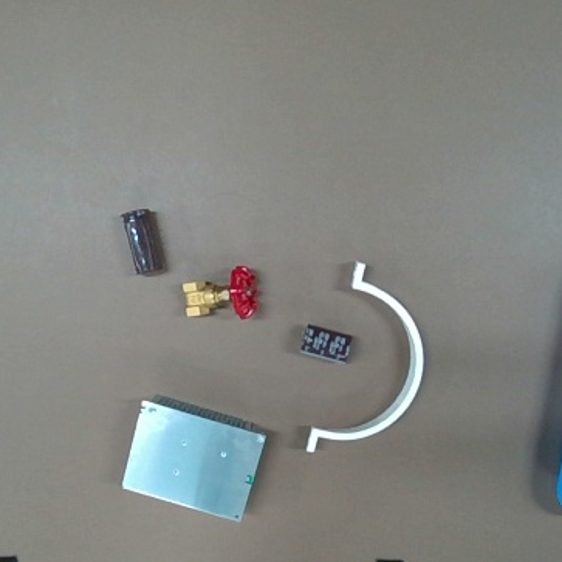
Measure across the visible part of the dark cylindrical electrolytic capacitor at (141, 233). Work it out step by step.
Physical size ≈ 6.2 cm
Opposite edges: (136, 211), (152, 272)
Size in pixels = √((152 − 136)² + (272 − 211)²) = 63 px
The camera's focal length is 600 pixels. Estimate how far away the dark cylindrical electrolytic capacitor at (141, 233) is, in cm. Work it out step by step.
Depth = focal length × physical size ÷ size in pixels = 600 × 6.2 ÷ 63 = 59.0 cm
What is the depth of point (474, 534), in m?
0.642
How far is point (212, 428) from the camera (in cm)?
60.7
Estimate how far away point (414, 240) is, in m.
0.595
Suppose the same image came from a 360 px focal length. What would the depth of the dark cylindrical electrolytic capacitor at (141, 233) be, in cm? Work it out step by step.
Depth = focal length × physical size ÷ size in pixels = 360 × 6.2 ÷ 63 = 35.4 cm
